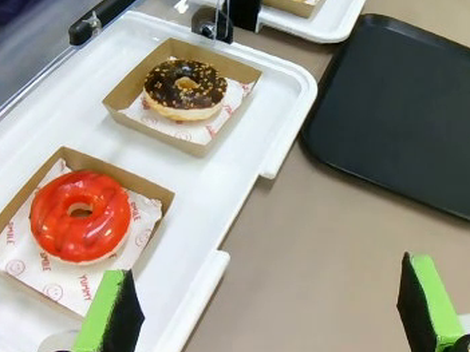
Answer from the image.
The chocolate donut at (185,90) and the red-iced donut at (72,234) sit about 8.4in from each other.
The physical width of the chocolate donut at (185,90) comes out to 3.7in.
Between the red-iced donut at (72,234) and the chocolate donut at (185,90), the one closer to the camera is the red-iced donut.
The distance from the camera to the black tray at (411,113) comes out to 23.6in.
